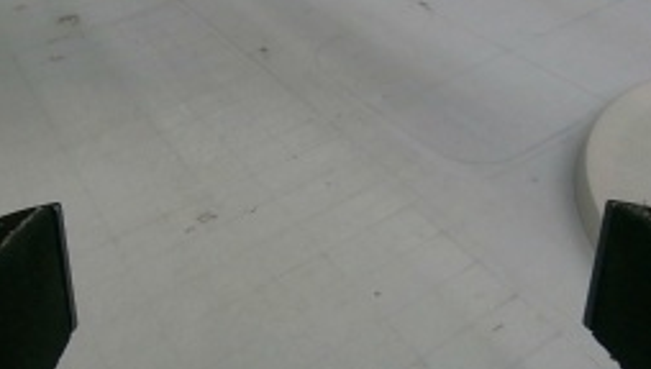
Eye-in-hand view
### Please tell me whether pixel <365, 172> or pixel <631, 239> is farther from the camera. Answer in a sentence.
That's pixel <365, 172>.

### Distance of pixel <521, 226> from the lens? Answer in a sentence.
The depth is 0.241 m.

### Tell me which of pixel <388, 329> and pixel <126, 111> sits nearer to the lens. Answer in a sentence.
The closer one is pixel <388, 329>.

